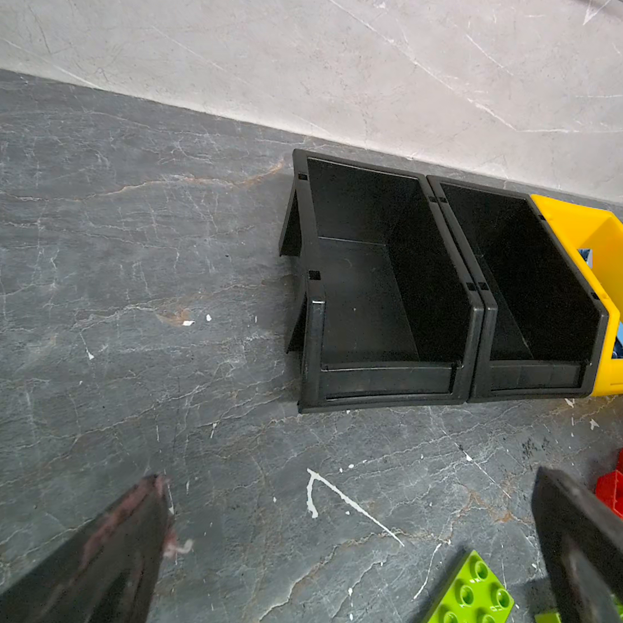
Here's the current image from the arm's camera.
Q1. To close up the packing gap between the gripper and the green brick @ column 473, row 607, which direction should the green brick @ column 473, row 607 be pushed, as seen from the camera, right or left?
A1. left

Q2. Which way must the camera pan, left or right, for the green brick @ column 473, row 607 to arrive at the middle of the frame?
A2. right

